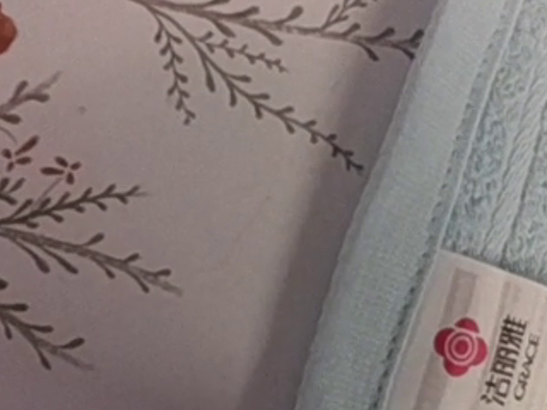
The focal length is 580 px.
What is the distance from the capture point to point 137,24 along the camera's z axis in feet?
0.32

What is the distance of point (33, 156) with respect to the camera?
9.2cm

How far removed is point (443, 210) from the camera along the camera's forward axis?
9.6cm

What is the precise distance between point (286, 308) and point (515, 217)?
0.04 m

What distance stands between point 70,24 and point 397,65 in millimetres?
60

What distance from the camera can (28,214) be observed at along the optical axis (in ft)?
0.30

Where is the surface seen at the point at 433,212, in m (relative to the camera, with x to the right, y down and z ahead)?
(0.027, 0.001, 0.095)

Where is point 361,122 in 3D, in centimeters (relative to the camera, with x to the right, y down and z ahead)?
(1.6, -1.5, 10.3)

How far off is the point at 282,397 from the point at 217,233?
0.03 metres

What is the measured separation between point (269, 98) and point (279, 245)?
0.03 meters

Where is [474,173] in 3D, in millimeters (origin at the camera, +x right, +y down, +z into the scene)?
(35, -6, 98)

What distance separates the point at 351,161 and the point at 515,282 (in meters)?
0.04

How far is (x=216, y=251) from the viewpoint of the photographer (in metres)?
0.10

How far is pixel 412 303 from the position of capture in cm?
9.2

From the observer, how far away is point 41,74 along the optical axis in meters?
0.09

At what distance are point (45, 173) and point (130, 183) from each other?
0.01 meters

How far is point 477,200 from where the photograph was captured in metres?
0.10

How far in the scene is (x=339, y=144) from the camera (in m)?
0.10
